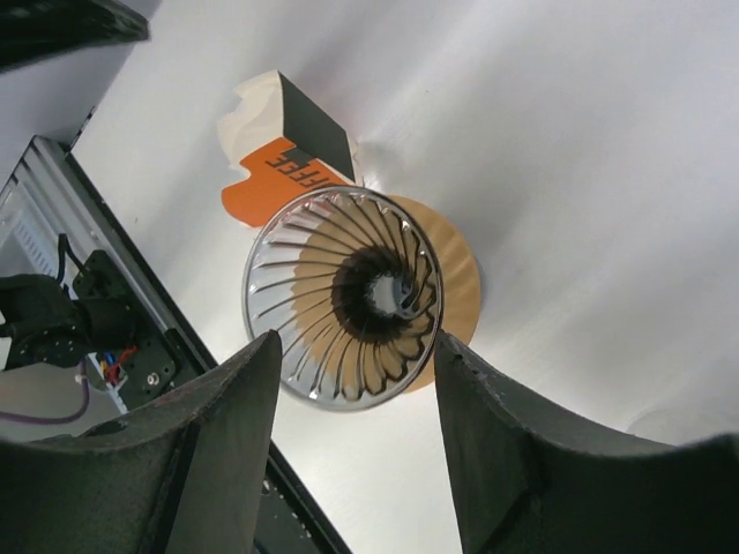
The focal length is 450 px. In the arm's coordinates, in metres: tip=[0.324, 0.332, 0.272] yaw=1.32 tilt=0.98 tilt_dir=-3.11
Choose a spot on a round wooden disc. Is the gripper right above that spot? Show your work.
Round wooden disc: at (463, 294)
Going straight down, the gripper lands at: (477, 318)
Error right in the picture ≈ 0.014 m, after correcting for the viewing angle (in raw pixels, the point is left of the landing spot)
Error up in the picture ≈ 0.017 m
Picture right, in the arm's axes = (cos(yaw), sin(yaw)) = (cos(1.32), sin(1.32)) = (0.248, 0.969)
Picture up, in the arm's axes = (-sin(yaw), cos(yaw)) = (-0.969, 0.248)
Move = error right * picture right + error up * picture up = 0.014 * (0.248, 0.969) + 0.017 * (-0.969, 0.248) = (-0.013, 0.018) m
Target = tip + move = (0.324, 0.332) + (-0.013, 0.018) = (0.311, 0.350) m
Length of the move = sqrt((-0.013)^2 + 0.018^2) = 0.022 m
Lined up (within 0.02 m)? 0.022 >= 0.02, so no
